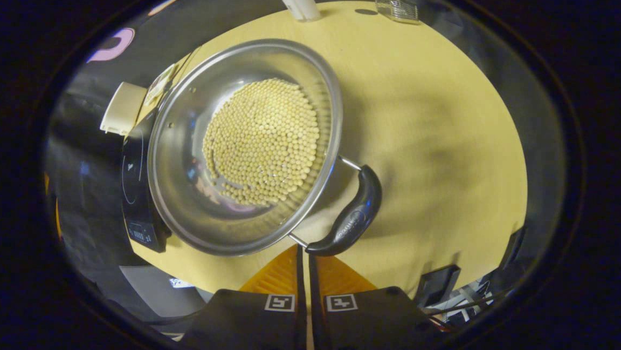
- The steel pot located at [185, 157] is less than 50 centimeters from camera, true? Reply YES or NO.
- YES
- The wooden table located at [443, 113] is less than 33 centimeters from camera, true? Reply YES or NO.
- YES
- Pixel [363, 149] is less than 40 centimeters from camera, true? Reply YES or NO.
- YES
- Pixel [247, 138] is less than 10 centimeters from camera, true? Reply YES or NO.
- NO
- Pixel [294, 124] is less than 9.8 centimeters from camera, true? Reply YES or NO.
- NO
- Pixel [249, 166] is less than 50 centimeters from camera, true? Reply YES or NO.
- YES
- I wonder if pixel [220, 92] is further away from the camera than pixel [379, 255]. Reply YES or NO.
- YES
